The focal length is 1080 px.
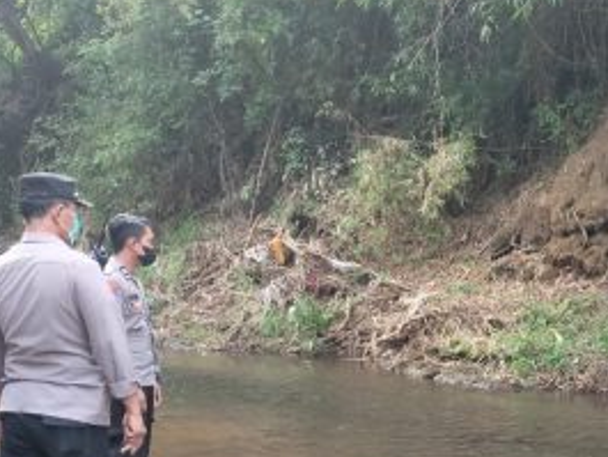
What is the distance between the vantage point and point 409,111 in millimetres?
19763

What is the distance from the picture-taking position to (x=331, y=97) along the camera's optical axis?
2065 cm

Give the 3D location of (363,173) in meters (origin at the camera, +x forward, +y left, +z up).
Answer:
(18.12, -1.01, 0.92)

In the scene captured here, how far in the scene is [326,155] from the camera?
68.0 feet

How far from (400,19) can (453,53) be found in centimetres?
108

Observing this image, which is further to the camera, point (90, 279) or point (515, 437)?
point (515, 437)

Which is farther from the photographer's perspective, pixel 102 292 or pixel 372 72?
pixel 372 72

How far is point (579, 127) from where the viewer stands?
1664cm

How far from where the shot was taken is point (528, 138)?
57.7ft

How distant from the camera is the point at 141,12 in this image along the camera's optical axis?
70.0 ft

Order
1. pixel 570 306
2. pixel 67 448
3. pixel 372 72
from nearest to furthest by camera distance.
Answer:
pixel 67 448
pixel 570 306
pixel 372 72

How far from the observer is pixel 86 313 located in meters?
4.50

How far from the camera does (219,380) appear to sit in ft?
45.1

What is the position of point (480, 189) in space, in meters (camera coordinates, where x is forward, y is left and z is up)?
(17.95, -2.96, 0.66)

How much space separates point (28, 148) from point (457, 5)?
14.6 metres

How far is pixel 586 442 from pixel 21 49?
21613 millimetres

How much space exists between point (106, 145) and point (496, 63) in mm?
9983

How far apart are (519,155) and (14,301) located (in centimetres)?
1413

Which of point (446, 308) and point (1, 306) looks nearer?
point (1, 306)

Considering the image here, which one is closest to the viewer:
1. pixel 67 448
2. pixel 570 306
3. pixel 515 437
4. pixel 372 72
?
pixel 67 448

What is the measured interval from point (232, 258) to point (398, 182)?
3.76 metres

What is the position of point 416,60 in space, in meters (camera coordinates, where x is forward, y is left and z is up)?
(17.11, -1.79, 2.65)

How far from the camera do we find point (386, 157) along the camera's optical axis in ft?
59.3
